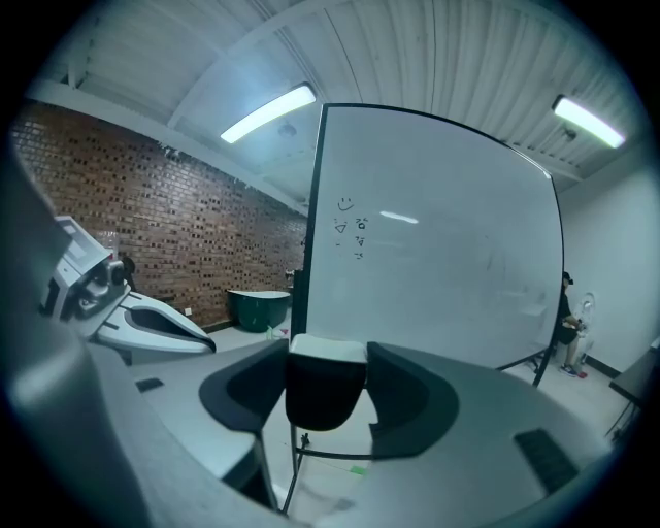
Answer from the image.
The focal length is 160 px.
| spatial distance the eraser near (325, 387) to the spot at pixel (309, 275) (cm) | 31.0 |
| lens-to-spot at pixel (277, 304) distance (cm) | 255.0 |
| range delta the spot at pixel (309, 275) minus the spot at pixel (376, 371) (cm) | 30.9 |
| the eraser near (325, 387) vs the spot at pixel (232, 211) nearer camera | eraser near (325, 387) |
| farther from lens, the spot at pixel (327, 206) or the spot at pixel (224, 229) | spot at pixel (224, 229) |
| direct distance the spot at pixel (277, 304)–the spot at pixel (376, 371) (cm) | 271.8 |
| depth of the spot at pixel (318, 253) (cm) | 38.6 |
| estimated 3D distance, the spot at pixel (327, 206) to the spot at pixel (224, 229) (cm) | 239.1 |
